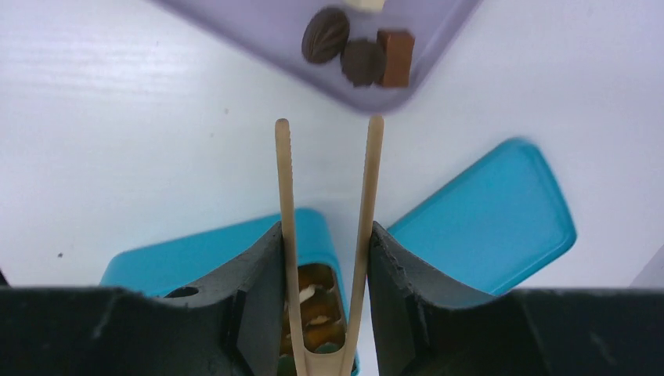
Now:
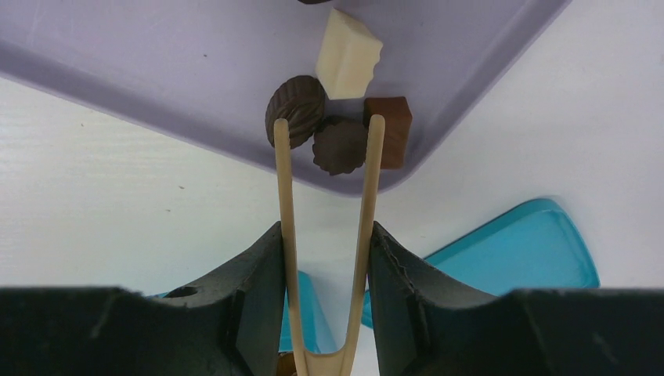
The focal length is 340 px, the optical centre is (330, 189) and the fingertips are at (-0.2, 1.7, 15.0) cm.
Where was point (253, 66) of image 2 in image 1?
out of view
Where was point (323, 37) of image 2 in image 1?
out of view
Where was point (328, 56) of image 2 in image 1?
out of view
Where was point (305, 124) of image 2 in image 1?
[337, 38]
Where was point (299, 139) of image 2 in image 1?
[332, 51]
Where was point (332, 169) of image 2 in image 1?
[355, 79]
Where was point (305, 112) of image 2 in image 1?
[336, 28]
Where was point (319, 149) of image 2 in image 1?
[345, 60]
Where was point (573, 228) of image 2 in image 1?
[548, 172]
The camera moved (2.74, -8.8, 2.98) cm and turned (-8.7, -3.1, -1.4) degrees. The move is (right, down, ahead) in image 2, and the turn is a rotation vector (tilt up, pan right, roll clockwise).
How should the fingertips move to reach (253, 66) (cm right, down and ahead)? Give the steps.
Same point in image 1: out of view, so can't triangulate
Depth ≈ 14.6 cm
Right of the camera = (x − centre x) × depth / focal length = (253 − 330) × 14.6 / 340 = -3.3 cm
Down from the camera = (y − centre y) × depth / focal length = (66 − 189) × 14.6 / 340 = -5.3 cm
Offset = (right, down, depth) − fingertips = (-3.3, -5.3, 14.6) − (-0.2, 1.7, 15.0) = (-3.1, -7.0, -0.4) cm
Between the fingers? no
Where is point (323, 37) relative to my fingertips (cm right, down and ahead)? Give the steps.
Same point in image 1: out of view, so can't triangulate
Depth ≈ 14.2 cm
Right of the camera = (x − centre x) × depth / focal length = (323 − 330) × 14.2 / 340 = -0.3 cm
Down from the camera = (y − centre y) × depth / focal length = (37 − 189) × 14.2 / 340 = -6.3 cm
Offset = (right, down, depth) − fingertips = (-0.3, -6.3, 14.2) − (-0.2, 1.7, 15.0) = (-0.1, -8.0, -0.8) cm
Between the fingers? no
